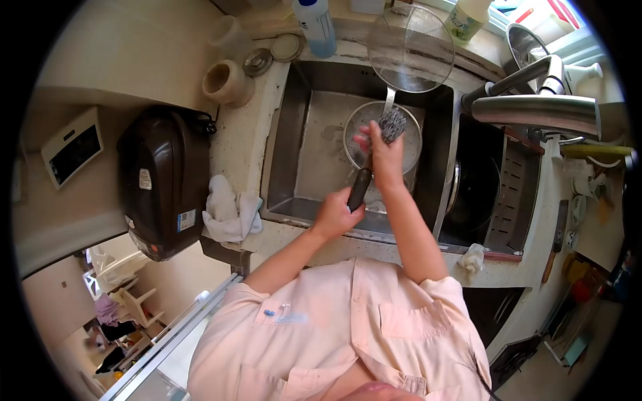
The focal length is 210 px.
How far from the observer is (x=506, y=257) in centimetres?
41.6

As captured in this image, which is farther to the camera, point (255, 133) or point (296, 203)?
point (296, 203)

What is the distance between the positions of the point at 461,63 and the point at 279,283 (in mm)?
637

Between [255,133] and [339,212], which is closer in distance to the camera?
[339,212]

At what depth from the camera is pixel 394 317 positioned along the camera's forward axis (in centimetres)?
24.1

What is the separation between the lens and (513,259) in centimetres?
41.5

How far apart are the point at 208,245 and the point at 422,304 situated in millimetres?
747

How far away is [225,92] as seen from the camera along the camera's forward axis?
349mm

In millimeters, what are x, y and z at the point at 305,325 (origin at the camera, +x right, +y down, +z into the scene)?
(-25, 156, 231)

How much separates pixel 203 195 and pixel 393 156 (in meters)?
0.427

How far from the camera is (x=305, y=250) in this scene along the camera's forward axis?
37.0 centimetres

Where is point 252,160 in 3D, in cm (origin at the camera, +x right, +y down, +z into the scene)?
(-17.4, -10.7, 46.7)

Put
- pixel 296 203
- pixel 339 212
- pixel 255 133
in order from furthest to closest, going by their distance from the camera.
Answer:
pixel 296 203 → pixel 255 133 → pixel 339 212

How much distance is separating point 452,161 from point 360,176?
0.244 meters

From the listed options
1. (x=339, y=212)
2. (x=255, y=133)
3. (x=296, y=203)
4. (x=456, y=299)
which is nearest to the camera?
(x=456, y=299)

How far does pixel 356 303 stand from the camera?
27.7 centimetres

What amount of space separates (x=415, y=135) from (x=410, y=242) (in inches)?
14.45

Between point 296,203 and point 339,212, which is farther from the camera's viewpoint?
point 296,203

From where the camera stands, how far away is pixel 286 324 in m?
0.232

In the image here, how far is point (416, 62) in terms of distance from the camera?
0.367m

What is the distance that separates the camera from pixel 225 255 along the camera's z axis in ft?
2.439

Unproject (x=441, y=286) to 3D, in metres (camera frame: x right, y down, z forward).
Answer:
(0.187, 0.132, 0.272)

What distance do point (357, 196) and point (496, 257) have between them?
463 mm
